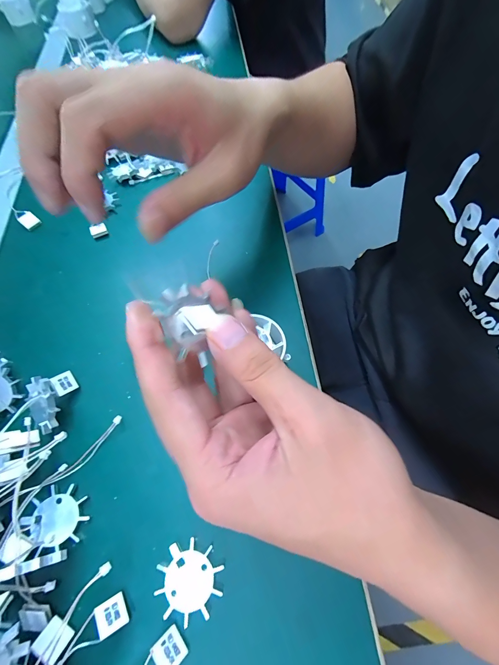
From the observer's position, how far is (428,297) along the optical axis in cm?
29.4

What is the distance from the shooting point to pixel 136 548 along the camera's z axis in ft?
0.634

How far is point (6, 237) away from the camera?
1.058 ft

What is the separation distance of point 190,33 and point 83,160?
0.555m

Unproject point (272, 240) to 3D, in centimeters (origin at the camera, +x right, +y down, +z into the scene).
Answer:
(2.4, -9.5, 31.2)

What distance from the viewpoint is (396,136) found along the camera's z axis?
28.0 cm

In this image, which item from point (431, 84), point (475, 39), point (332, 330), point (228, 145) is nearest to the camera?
point (228, 145)

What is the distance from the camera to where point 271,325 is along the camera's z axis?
0.227 m

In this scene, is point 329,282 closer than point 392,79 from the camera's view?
No

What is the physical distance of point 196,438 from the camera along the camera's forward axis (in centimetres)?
12.0

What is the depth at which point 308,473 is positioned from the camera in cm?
11.3

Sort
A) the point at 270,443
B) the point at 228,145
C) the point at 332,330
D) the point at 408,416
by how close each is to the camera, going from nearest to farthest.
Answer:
the point at 270,443
the point at 228,145
the point at 408,416
the point at 332,330

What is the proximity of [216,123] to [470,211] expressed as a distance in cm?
19.3

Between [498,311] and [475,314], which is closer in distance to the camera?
[498,311]

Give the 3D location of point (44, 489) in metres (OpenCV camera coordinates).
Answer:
(-0.139, 0.106, 0.205)

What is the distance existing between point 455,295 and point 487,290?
4.4 cm

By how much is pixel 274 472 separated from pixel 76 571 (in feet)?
0.545

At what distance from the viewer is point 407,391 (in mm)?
307

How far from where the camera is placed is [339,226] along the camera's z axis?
1.275 metres

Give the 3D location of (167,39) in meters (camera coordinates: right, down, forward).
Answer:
(-0.130, -0.465, 0.480)

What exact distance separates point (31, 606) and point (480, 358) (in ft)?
1.132

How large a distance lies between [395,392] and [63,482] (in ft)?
1.017

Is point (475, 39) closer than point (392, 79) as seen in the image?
Yes
